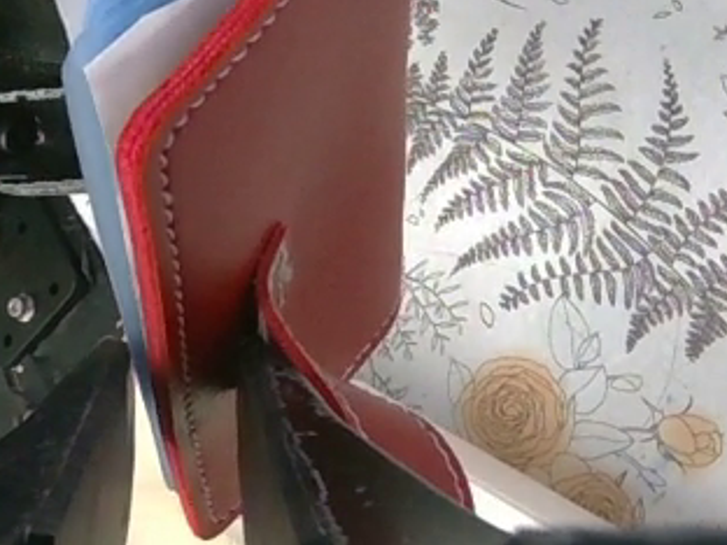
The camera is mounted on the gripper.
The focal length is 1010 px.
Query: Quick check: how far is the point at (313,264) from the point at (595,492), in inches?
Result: I get 8.8 in.
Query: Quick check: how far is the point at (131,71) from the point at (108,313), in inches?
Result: I get 14.5 in.
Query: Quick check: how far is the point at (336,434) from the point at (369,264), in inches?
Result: I get 3.1 in.
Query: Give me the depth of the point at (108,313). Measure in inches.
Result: Roughly 18.2 in.
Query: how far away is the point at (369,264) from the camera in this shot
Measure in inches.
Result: The point at (369,264) sits about 7.0 in away.
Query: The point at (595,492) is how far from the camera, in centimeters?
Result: I'd say 35.2 cm.
